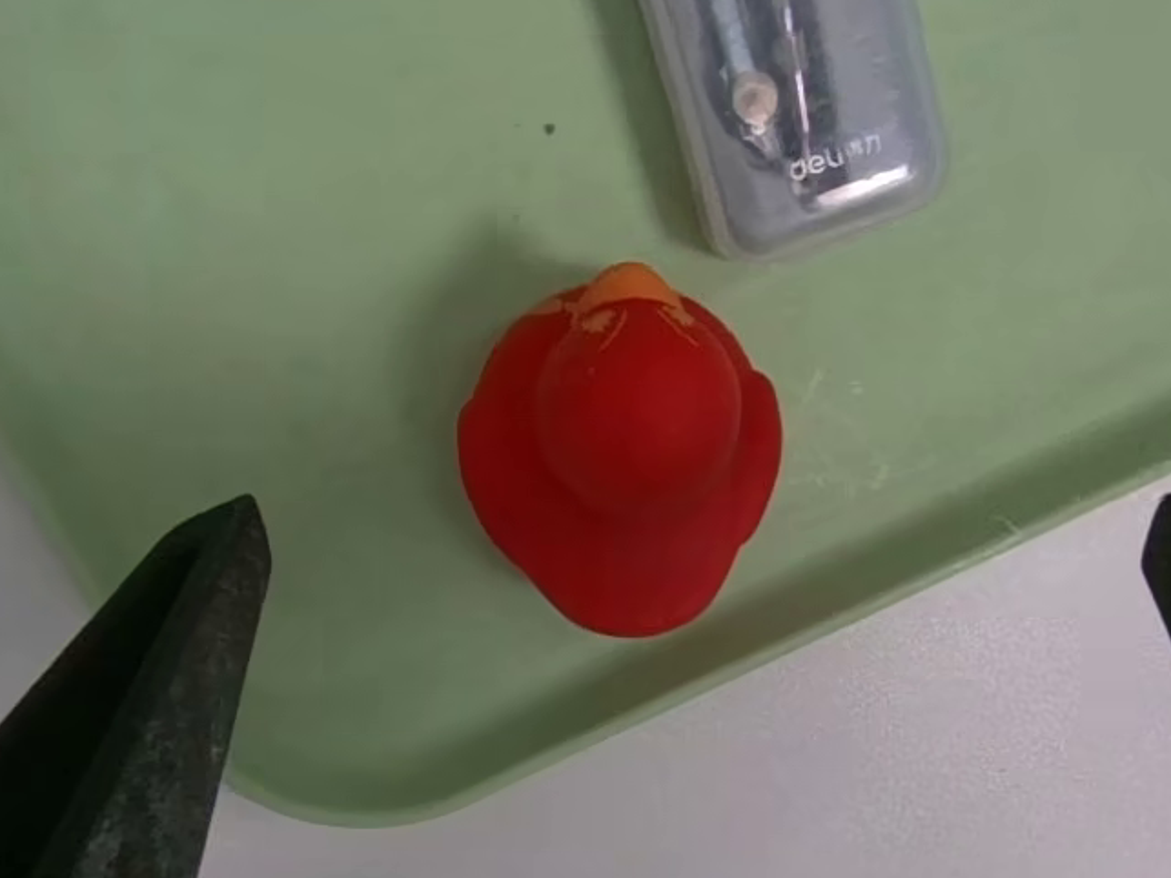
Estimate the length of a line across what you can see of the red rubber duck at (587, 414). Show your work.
True span: about 4.6 cm
Edge pixels: (505, 332), (734, 561)
Apparent span = sqrt((734 - 505)^2 + (561 - 332)^2) = 324 px
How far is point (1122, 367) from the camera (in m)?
0.20
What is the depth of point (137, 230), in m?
0.17
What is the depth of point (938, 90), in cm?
18.0
